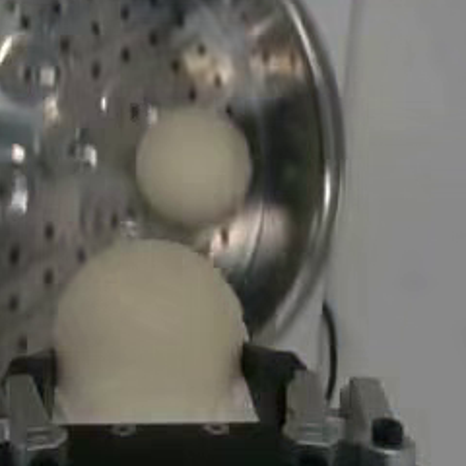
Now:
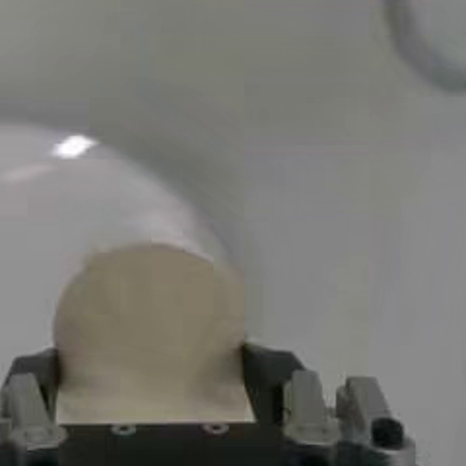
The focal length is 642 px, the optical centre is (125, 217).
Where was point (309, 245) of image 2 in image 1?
out of view
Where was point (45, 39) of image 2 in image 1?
out of view
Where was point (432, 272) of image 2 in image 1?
out of view
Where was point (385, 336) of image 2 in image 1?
out of view
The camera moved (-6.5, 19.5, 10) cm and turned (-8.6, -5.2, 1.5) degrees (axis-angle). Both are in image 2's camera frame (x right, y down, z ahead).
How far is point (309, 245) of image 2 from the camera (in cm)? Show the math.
Same point in image 1: out of view, so can't triangulate
Estimated depth ~ 45.7 cm
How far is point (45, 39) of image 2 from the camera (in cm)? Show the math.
Same point in image 1: out of view, so can't triangulate
Estimated depth ~ 40.1 cm
